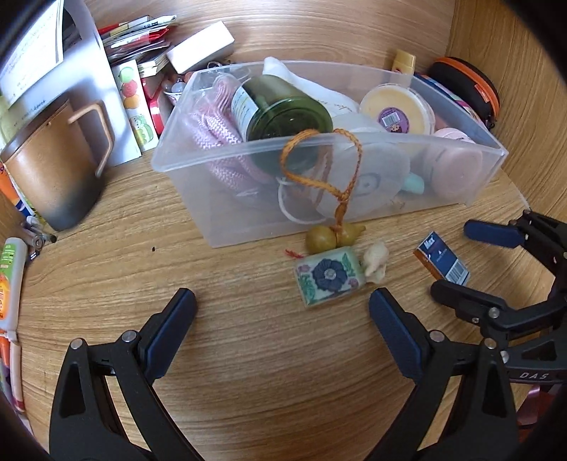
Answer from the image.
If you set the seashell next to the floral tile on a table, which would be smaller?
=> seashell
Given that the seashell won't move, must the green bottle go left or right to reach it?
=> right
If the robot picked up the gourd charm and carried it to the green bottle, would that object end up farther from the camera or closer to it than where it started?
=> closer
